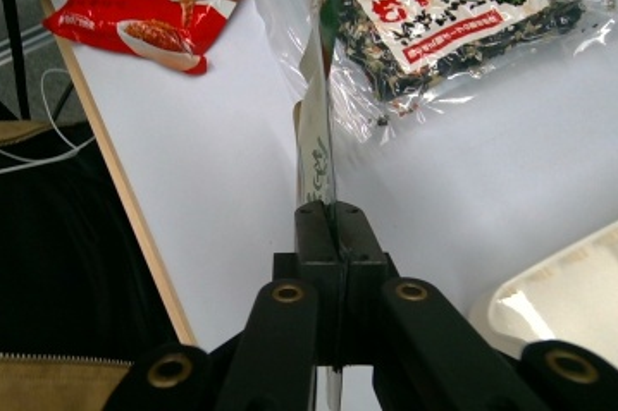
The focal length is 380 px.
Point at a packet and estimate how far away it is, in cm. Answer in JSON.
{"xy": [164, 30], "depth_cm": 29.5}
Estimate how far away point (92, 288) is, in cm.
28.1
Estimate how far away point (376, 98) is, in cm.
27.4
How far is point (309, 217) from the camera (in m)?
0.105
